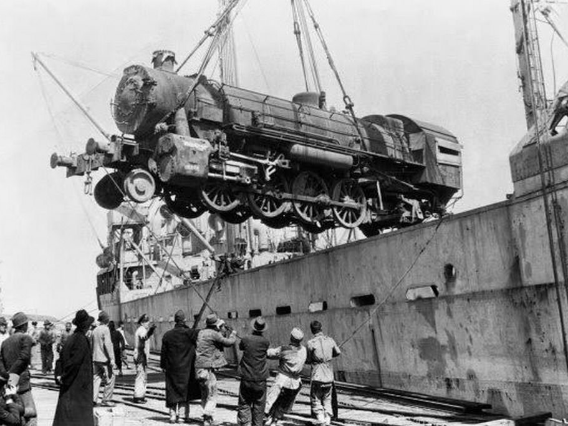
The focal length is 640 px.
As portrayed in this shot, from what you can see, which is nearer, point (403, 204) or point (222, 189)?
point (222, 189)

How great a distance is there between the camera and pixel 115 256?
122 ft

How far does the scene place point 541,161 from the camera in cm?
832

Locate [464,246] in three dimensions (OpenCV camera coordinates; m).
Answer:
(2.66, 0.49, 9.41)

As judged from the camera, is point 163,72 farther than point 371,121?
No

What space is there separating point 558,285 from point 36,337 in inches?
606

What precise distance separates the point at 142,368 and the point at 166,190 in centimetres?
376

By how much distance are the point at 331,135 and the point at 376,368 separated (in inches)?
208

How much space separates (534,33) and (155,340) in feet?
56.5

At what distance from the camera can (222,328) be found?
911 cm

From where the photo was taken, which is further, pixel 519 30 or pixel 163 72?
pixel 519 30

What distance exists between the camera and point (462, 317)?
937cm

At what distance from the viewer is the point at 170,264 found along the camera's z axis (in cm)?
3581

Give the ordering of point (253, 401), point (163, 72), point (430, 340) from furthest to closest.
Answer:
point (163, 72), point (430, 340), point (253, 401)

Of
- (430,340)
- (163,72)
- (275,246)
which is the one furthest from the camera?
(275,246)

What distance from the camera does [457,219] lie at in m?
9.57

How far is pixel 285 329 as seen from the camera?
14.0 meters

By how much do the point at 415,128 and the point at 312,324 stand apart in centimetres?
875

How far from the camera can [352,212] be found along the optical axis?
14.8m

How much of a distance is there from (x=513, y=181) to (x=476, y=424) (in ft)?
11.0

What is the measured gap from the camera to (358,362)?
11.7 meters

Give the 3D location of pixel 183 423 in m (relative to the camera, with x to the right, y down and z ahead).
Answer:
(-1.34, 2.81, 8.59)

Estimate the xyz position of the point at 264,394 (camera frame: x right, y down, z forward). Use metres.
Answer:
(-0.23, 2.19, 7.74)
